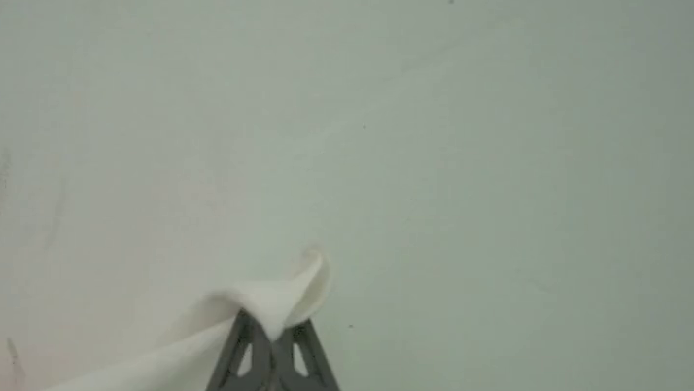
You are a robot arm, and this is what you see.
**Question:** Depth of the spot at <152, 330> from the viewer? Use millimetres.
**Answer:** 130

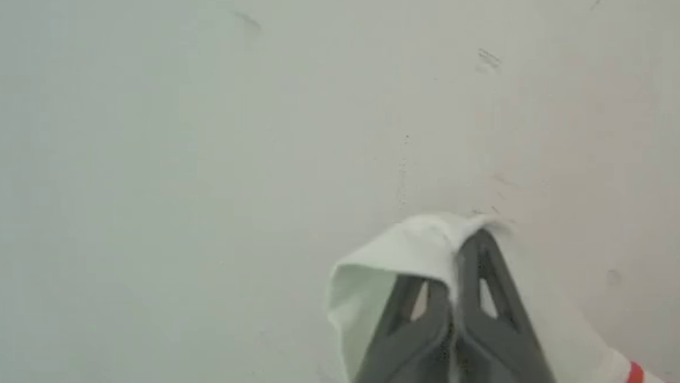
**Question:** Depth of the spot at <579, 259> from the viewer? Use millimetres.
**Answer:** 343

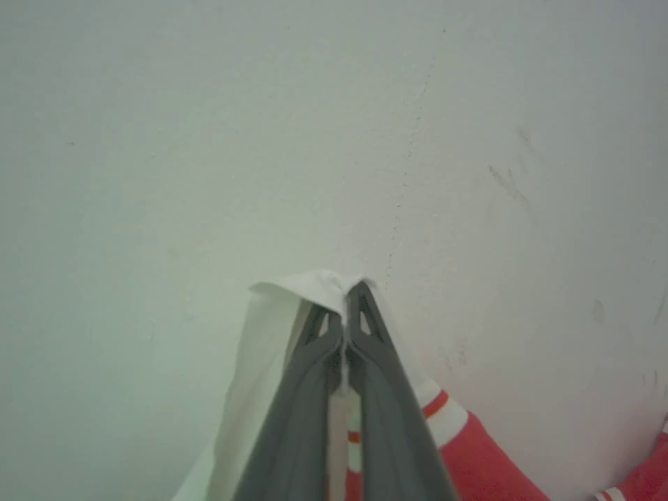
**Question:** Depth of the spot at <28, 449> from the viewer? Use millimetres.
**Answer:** 134

